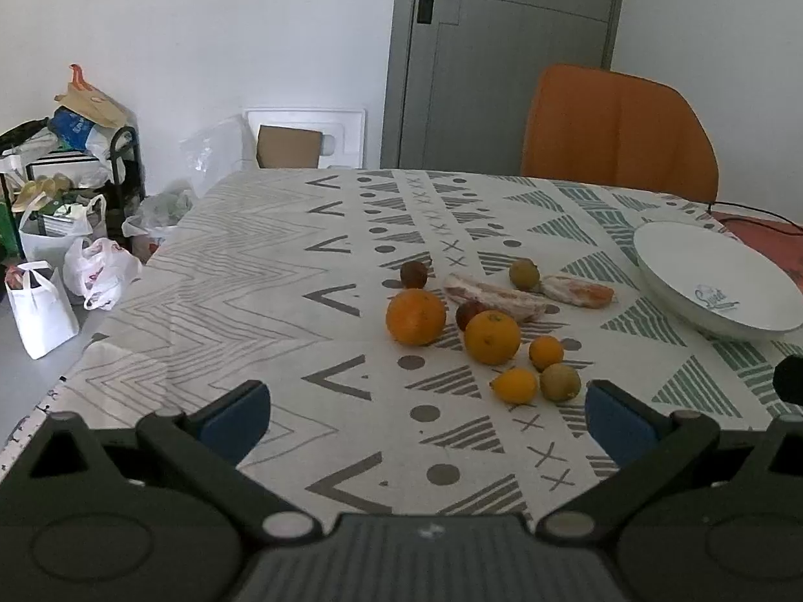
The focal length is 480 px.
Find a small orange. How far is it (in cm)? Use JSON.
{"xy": [415, 318], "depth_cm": 32.0}
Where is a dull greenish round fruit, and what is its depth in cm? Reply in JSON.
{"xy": [558, 382], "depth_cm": 29.2}
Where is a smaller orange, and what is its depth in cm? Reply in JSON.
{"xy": [544, 351], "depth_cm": 31.9}
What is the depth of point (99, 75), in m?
1.42
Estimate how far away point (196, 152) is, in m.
1.51
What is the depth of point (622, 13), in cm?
159.0
